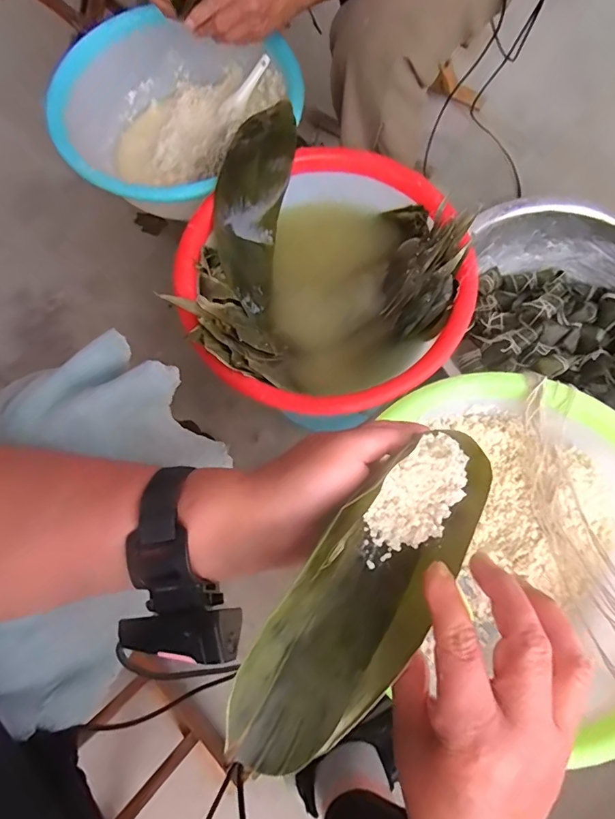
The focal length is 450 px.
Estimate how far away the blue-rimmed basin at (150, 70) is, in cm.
70.9
